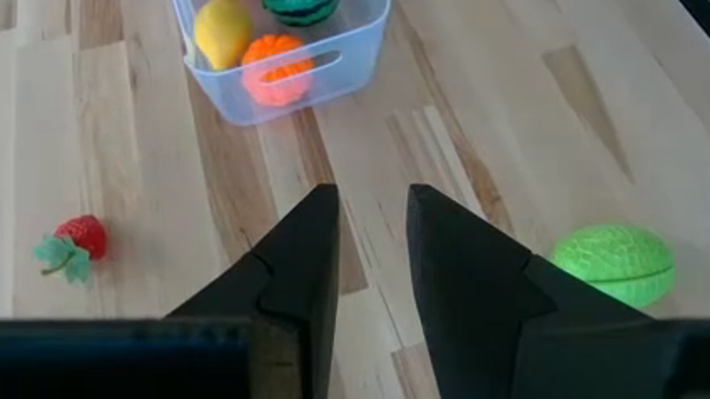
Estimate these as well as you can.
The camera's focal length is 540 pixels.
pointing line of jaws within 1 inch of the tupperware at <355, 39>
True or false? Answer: true
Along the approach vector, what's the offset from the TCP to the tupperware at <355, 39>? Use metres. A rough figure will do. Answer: ~0.25 metres
